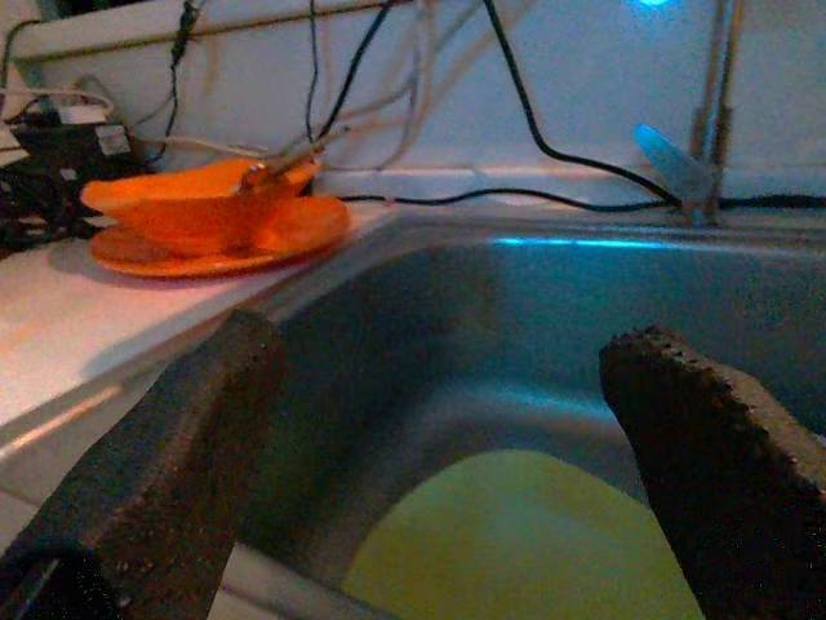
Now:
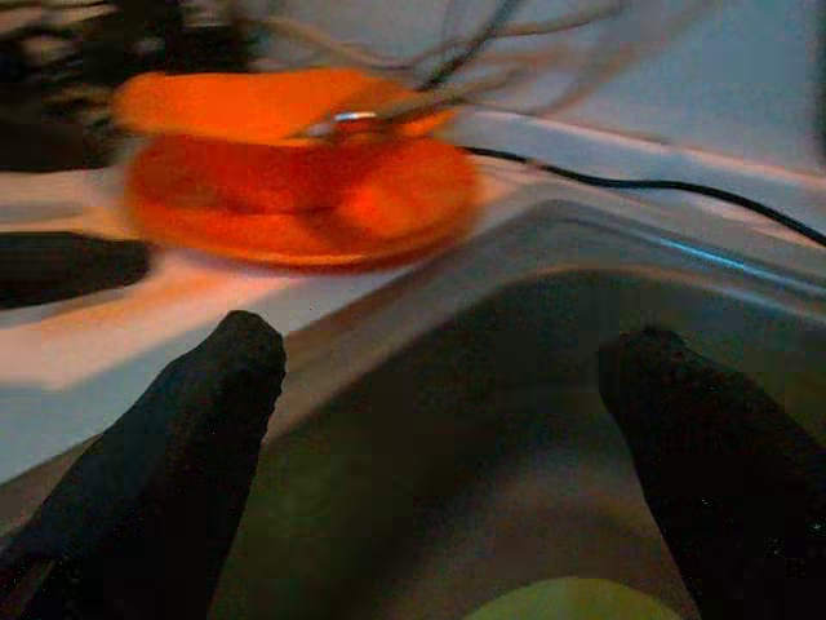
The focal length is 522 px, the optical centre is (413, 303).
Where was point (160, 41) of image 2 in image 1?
[74, 173]
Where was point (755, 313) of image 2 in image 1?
[539, 246]
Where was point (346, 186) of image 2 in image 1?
[257, 225]
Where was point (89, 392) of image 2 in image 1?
[120, 343]
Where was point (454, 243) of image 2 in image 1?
[341, 248]
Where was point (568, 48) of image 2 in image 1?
[392, 118]
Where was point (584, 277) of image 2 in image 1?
[431, 250]
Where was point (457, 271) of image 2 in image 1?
[345, 260]
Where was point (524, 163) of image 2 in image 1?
[379, 200]
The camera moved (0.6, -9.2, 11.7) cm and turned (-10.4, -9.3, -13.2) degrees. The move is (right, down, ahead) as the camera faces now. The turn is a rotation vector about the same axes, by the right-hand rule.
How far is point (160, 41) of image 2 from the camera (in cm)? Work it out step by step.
Same point in image 1: (74, 173)
Lens distortion: small
Corrected for the turn = (74, 173) rotated by (10.4, 9.3, 13.2) degrees = (211, 17)
Parallax in x = 211 − 160 = 51 px
Pixels from centre = 211 − 413 = -202 px
Depth = (focal length × move right − pixels from centre × move ahead) / parallax = (522 × 0.6 − (-202) × 11.7) / 51 = (313.2 − (-2363.4)) / 51 = 2676.6 / 51 = 52.5 cm
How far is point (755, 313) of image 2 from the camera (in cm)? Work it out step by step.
Same point in image 1: (539, 246)
Lens distortion: small
Corrected for the turn = (539, 246) rotated by (10.4, 9.3, 13.2) degrees = (661, 186)
Parallax in y = 186 − 313 = -127 px
Pixels from centre = 186 − 303 = -117 px
Depth = (focal length × move down − pixels from centre × move ahead) / parallax = (522 × (-9.2) − (-117) × 11.7) / (-127) = (-4802.4 − (-1368.9)) / (-127) = -3433.5 / (-127) = 27.0 cm
